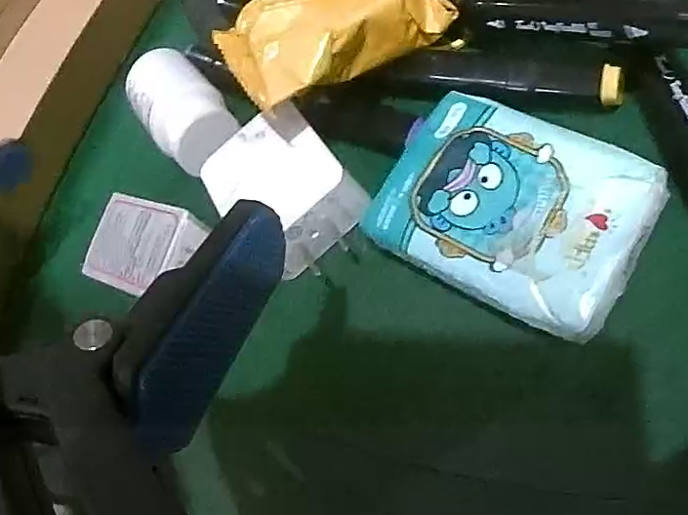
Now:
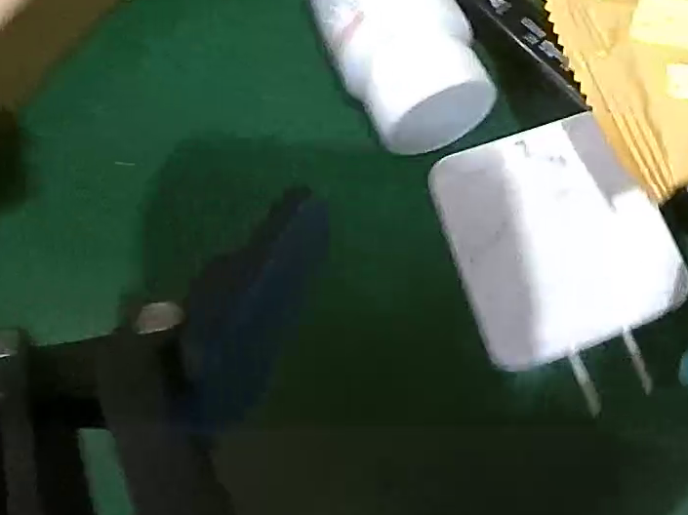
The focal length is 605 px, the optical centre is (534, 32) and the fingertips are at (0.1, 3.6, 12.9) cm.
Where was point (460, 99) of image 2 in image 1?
[212, 127]
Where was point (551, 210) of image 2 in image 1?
[257, 161]
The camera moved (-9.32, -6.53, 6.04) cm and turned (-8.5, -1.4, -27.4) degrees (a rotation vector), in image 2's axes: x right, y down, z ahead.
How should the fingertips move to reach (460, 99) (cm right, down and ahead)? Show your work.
Match in image 1: (212, 127)
Lens distortion: too large to triangulate
Depth ≈ 14.0 cm
Right of the camera = (x - centre x) * depth / focal length = (460 - 534) * 14.0 / 605 = -1.7 cm
Down from the camera = (y - centre y) * depth / focal length = (99 - 32) * 14.0 / 605 = 1.6 cm
Offset = (right, down, depth) - fingertips = (-1.7, 1.6, 14.0) - (0.1, 3.6, 12.9) = (-1.8, -2.0, 1.1) cm
Is that point where the fingertips would close? no
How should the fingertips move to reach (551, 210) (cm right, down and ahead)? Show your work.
Match in image 1: (257, 161)
Lens distortion: too large to triangulate
Depth ≈ 12.5 cm
Right of the camera = (x - centre x) * depth / focal length = (551 - 534) * 12.5 / 605 = 0.4 cm
Down from the camera = (y - centre y) * depth / focal length = (210 - 32) * 12.5 / 605 = 3.7 cm
Offset = (right, down, depth) - fingertips = (0.4, 3.7, 12.5) - (0.1, 3.6, 12.9) = (0.3, 0.1, -0.4) cm
Is that point where the fingertips would close? yes
